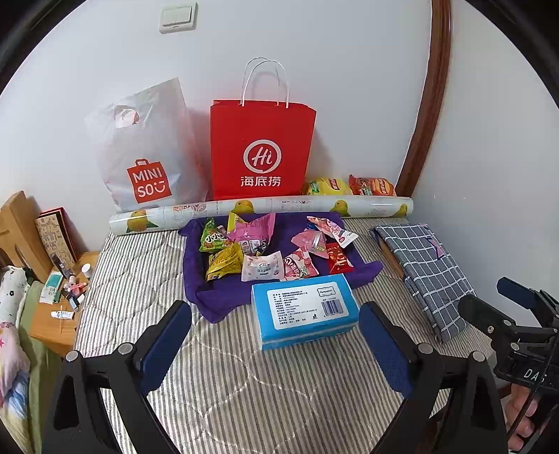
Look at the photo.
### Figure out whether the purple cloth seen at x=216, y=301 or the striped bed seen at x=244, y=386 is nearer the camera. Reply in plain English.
I'd say the striped bed.

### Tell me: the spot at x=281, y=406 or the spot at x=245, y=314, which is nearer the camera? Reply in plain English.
I'd say the spot at x=281, y=406.

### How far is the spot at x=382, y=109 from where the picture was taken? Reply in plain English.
The spot at x=382, y=109 sits about 22.6 inches away.

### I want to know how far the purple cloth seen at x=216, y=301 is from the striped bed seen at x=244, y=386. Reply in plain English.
They're about 5.5 inches apart.

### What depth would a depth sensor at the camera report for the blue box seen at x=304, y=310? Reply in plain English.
Maybe 11.5 inches.

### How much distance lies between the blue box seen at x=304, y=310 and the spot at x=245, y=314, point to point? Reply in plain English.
My estimate is 4.2 inches.

